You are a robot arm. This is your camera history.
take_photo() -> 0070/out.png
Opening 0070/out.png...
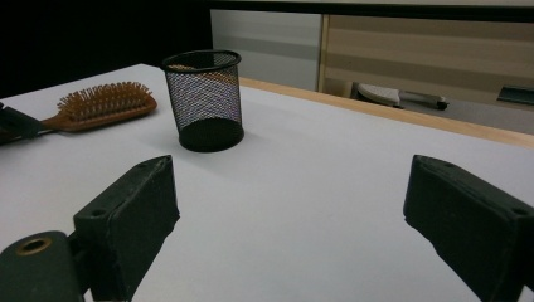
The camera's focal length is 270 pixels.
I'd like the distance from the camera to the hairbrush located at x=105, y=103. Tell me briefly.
Maybe 15.2 in.
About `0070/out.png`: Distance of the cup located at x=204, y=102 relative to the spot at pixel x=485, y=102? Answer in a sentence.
The distance is about 53.1 in.
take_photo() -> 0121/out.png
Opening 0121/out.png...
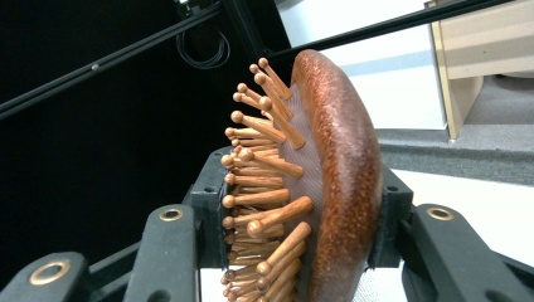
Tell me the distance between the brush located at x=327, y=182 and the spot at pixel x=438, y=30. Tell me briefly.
Around 53.1 in, point to point.
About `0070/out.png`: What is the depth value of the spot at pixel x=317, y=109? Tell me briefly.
Looks like 16.5 in.
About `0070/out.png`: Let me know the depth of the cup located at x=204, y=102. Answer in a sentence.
It's 11.5 in away.
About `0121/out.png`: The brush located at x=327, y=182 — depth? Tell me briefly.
2.8 in from the camera.
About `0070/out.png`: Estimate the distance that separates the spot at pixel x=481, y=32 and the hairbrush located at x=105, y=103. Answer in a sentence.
The distance is about 52.3 in.
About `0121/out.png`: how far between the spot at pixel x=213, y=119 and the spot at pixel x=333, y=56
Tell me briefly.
About 28.5 in, straight-line.
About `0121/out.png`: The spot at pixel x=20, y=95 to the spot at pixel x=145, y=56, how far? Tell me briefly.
~18.7 in
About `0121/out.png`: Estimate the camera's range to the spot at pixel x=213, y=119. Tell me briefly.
Somewhere near 57.4 in.
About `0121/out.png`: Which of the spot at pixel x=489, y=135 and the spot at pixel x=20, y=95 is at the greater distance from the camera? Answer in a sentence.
It's the spot at pixel x=489, y=135.
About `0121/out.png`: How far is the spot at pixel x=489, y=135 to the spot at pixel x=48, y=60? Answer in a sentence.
The distance is about 74.3 in.
